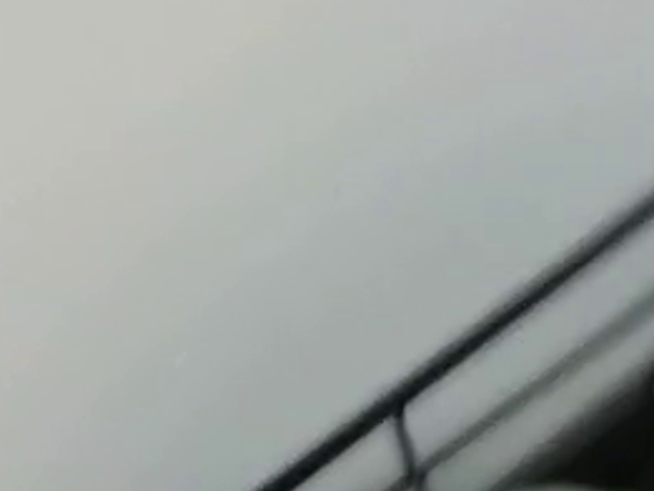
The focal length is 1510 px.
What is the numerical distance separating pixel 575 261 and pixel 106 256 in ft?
0.724

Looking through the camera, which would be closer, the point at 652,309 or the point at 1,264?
the point at 1,264

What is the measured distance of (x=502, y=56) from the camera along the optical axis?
53.5 centimetres

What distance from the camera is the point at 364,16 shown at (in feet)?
1.607

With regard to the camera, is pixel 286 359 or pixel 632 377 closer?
pixel 286 359

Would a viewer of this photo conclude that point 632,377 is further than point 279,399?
Yes

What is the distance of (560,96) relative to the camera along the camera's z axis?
56.4 centimetres

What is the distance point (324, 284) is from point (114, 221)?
0.315 feet

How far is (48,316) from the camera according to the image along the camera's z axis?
18.93 inches

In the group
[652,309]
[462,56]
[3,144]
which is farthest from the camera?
[652,309]

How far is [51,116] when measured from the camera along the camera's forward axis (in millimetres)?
444

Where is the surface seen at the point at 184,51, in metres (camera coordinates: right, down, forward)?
(-0.042, -0.057, 0.458)

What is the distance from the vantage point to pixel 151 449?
537 mm

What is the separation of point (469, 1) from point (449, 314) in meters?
0.134

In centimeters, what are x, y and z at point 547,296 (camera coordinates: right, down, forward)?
(9.1, 2.1, 62.5)

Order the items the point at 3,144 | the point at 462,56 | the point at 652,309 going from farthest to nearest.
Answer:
the point at 652,309, the point at 462,56, the point at 3,144

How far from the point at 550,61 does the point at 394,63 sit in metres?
0.072

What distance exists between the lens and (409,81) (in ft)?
1.695

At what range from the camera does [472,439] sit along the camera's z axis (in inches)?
25.47

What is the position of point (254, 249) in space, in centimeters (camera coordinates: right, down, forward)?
(-2.5, 0.1, 51.5)

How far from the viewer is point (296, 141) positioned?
501mm

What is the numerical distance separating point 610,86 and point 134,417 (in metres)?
0.217

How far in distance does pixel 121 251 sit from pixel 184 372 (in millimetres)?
62
